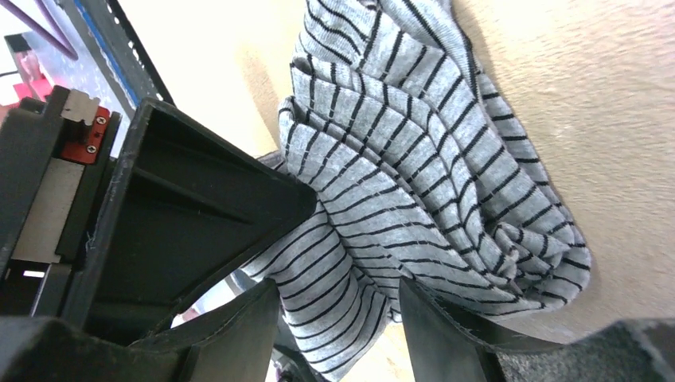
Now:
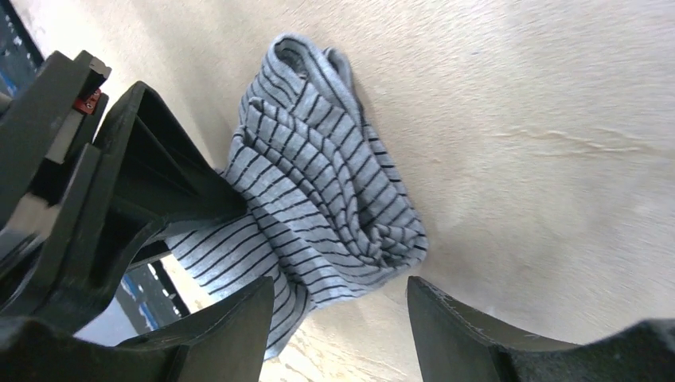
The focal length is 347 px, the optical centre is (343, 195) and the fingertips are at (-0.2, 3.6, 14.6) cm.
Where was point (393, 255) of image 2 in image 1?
[528, 274]
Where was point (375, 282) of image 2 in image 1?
[502, 314]
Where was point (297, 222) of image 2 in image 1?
[386, 214]
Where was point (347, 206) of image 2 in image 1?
[460, 196]
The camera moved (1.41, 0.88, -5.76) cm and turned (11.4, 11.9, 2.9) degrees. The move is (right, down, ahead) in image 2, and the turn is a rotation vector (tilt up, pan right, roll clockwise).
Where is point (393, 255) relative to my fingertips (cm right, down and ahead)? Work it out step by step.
In image 1: (528, 274)
Lens distortion: small
Corrected for the turn = (528, 274) rotated by (-11.4, -11.9, -2.9) degrees = (457, 333)
Parallax in y = 333 − 255 = 78 px
Pixels from centre = 333 − 195 = 138 px
Depth = (focal length × move down − pixels from centre × move ahead) ÷ parallax = (347 × 0.88 − 138 × (-5.76)) ÷ 78 = (305.36 − (-794.88)) ÷ 78 = 1100.24 ÷ 78 = 14.1 cm
Right of the camera = (x − centre x) × depth ÷ focal length = (393 − 343) × 14.1 ÷ 347 = 2.0 cm
Down from the camera = (y − centre y) × depth ÷ focal length = (255 − 195) × 14.1 ÷ 347 = 2.4 cm
Offset = (right, down, depth) − fingertips = (2.0, 2.4, 14.1) − (-0.2, 3.6, 14.6) = (2.2, -1.2, -0.5) cm
Between the fingers? maybe
